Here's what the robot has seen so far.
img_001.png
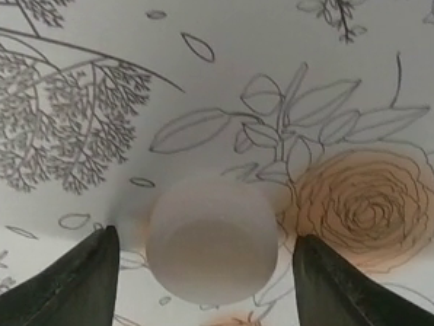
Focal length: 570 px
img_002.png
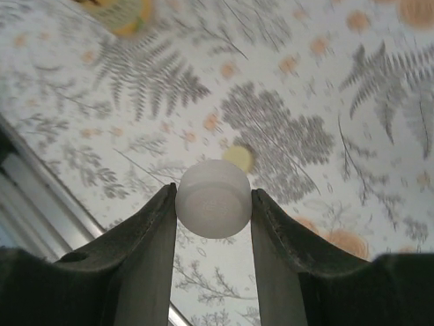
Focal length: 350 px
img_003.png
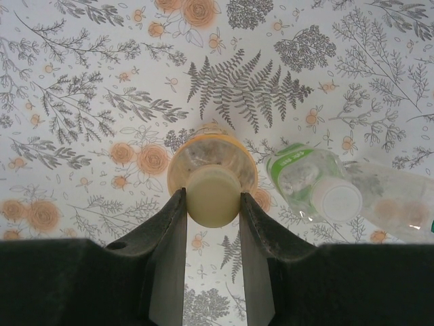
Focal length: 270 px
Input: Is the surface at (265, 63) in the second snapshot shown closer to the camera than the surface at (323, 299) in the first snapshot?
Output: no
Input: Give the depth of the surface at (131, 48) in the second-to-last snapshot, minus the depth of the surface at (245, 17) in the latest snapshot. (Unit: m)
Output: 0.076 m
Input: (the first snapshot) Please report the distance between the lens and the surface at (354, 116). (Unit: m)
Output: 0.131 m
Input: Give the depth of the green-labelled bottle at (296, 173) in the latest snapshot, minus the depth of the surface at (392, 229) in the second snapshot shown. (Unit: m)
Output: -0.055 m
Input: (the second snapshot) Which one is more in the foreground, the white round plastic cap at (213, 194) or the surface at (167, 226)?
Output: the surface at (167, 226)
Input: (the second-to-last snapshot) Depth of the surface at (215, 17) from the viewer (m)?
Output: 0.375 m
